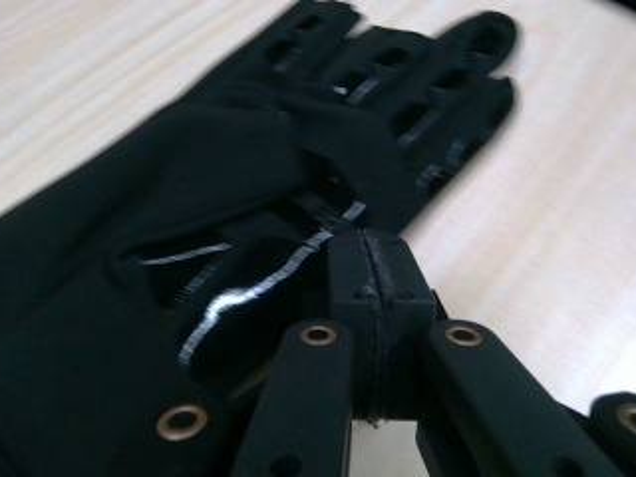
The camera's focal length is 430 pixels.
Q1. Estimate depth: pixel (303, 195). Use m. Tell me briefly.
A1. Maybe 0.138 metres.

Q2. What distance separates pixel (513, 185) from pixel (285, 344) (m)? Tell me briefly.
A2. My estimate is 0.113 metres.

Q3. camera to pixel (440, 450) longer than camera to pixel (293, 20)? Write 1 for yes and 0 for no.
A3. 0

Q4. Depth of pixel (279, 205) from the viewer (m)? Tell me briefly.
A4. Looks like 0.138 metres.

